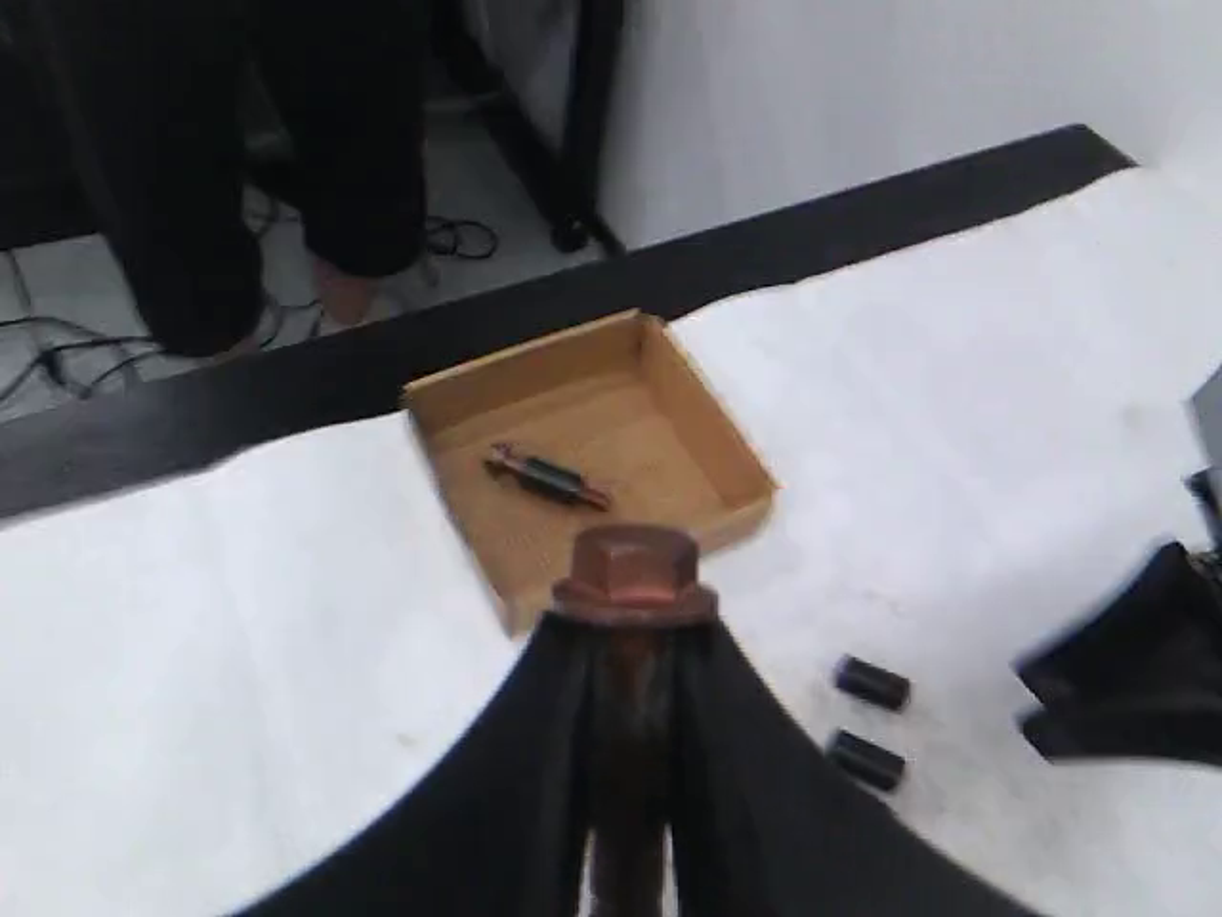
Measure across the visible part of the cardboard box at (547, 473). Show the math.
True size ≈ 16.8 cm
Edge pixels: (449, 516), (719, 400)
Size in the image = √((719 − 449)² + (516 − 400)²) = 294 px
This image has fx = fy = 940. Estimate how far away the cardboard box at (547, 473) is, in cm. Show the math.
Depth = focal length × true size ÷ size in the image = 940 × 16.8 ÷ 294 = 53.7 cm
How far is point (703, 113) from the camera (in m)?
1.28
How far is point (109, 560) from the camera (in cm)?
48.2
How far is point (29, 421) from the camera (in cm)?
53.8
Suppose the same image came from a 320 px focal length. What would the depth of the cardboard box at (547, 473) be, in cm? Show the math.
Depth = focal length × true size ÷ size in the image = 320 × 16.8 ÷ 294 = 18.3 cm
